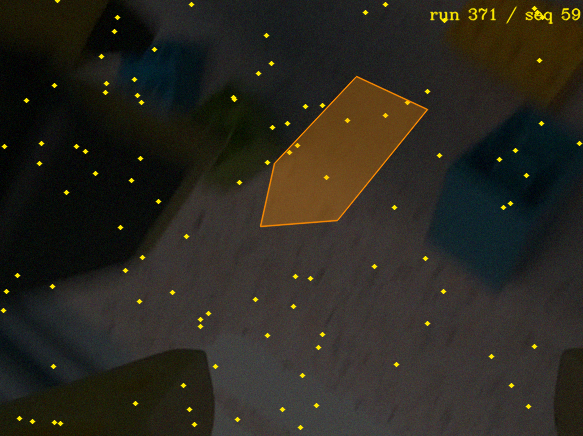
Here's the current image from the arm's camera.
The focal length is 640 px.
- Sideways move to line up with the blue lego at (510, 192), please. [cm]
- 4.1 centimetres to the right
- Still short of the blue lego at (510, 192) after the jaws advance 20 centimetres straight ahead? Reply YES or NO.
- NO
